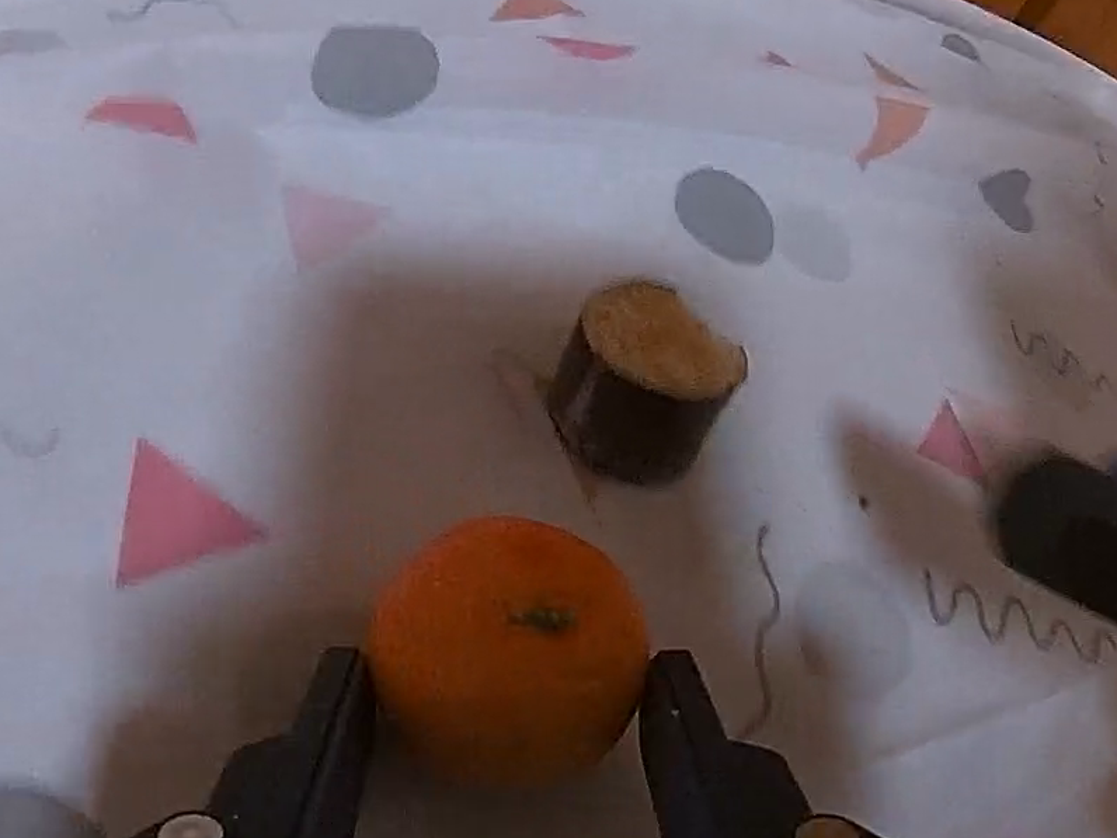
Looking at the picture, what's the actual width of the cut dark cylinder at (639, 386)? Answer in millimetres. 31 mm
What's the distance from my viewpoint to the cut dark cylinder at (639, 386)? Answer in millimetres. 151 mm
